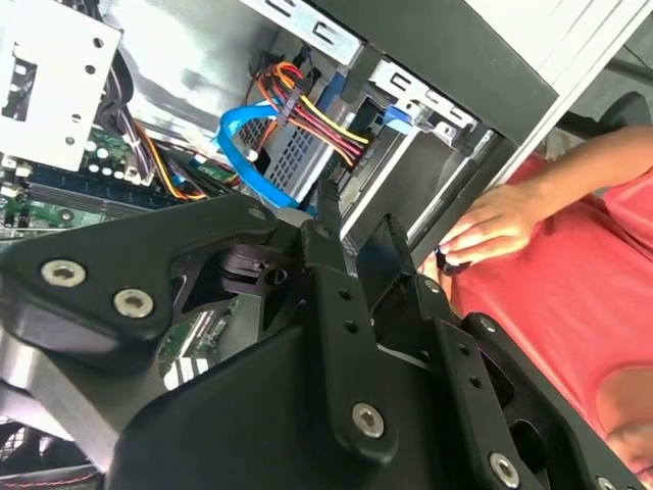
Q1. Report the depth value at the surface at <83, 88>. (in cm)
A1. 15 centimeters

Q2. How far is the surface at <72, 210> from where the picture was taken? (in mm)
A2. 332 millimeters

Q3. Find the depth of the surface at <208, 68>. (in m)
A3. 0.32 meters

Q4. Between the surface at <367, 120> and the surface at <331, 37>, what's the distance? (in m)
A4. 0.06 meters

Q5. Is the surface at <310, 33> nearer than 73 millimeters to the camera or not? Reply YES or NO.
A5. NO

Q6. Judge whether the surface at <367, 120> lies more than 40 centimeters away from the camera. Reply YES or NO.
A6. NO

